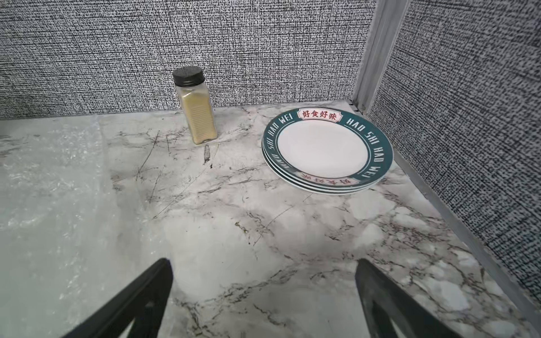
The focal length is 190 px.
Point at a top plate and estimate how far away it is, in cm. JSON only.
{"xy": [324, 144], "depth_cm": 31.4}
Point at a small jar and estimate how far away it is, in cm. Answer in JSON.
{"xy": [192, 90], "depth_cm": 27.4}
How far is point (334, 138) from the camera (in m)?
0.32
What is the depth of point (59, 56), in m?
0.39
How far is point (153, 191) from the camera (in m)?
0.26
